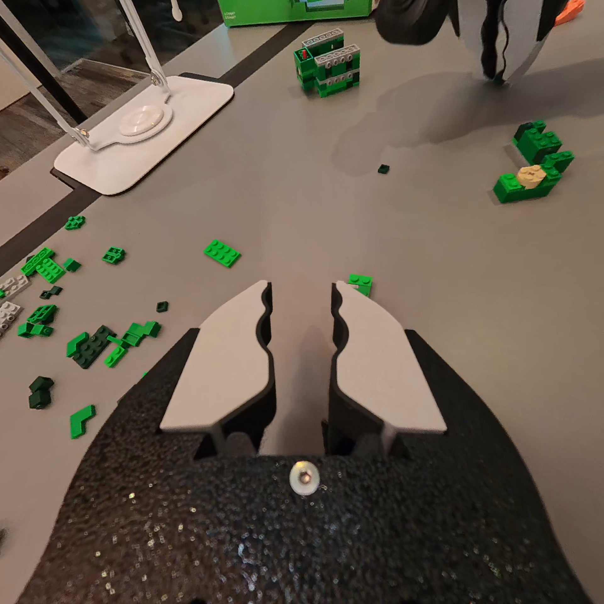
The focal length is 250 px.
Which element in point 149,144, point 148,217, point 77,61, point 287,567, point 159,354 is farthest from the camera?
point 77,61

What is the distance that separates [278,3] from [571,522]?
656mm

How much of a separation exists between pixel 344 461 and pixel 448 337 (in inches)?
5.43

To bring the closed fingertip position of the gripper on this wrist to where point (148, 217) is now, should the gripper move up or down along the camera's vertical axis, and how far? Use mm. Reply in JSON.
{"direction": "up", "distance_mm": 79}

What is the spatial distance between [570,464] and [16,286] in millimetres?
434

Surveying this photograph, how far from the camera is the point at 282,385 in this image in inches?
6.52

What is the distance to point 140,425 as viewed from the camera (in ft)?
0.204

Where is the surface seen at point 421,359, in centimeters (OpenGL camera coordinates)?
(3.8, -1.9, -8.2)

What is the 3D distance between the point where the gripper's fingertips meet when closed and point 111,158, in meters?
0.344

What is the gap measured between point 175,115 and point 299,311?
34.3 centimetres

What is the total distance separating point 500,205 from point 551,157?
44 millimetres

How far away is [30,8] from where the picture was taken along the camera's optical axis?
233.0cm

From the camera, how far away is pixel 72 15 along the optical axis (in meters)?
2.564

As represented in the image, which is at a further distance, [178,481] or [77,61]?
[77,61]

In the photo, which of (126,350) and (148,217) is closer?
(126,350)

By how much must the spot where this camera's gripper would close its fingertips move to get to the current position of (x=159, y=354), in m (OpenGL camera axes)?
(-0.108, -0.048, -0.047)

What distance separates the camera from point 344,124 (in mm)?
276

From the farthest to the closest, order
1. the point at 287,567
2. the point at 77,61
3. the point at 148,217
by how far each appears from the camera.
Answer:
the point at 77,61, the point at 148,217, the point at 287,567

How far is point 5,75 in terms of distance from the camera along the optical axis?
2.261m

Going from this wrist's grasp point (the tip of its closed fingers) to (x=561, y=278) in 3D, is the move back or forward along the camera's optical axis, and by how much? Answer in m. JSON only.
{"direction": "forward", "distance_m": 0.021}

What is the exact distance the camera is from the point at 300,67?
0.290 meters

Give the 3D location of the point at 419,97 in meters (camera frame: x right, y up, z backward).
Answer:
(0.126, 0.220, -0.273)

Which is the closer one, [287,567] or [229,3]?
[287,567]

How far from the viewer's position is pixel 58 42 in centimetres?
251.2

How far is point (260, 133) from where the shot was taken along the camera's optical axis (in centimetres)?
29.6

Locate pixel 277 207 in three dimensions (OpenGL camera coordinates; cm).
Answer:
(-2.3, 8.9, -23.8)

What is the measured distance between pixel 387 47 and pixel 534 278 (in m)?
0.358
